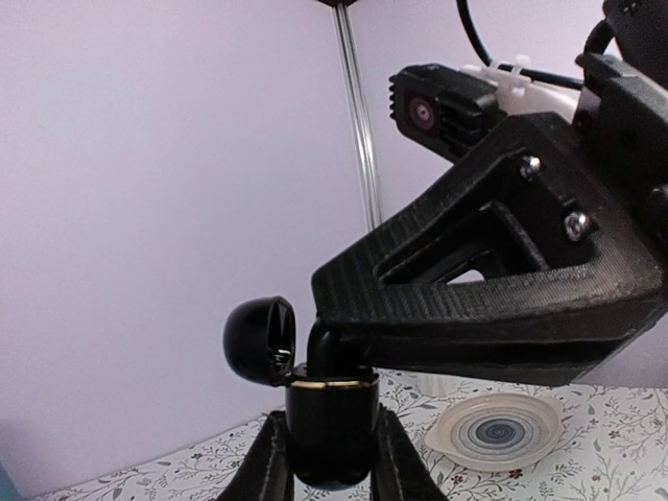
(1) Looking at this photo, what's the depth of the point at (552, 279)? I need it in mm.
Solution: 64 mm
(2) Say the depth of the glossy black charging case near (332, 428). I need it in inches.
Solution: 2.7 in
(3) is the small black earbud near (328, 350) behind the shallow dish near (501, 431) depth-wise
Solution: Nope
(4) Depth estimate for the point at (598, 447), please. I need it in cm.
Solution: 32.5 cm
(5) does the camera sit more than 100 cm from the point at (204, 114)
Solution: Nope
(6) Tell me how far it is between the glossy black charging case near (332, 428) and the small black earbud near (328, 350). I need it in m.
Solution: 0.018 m
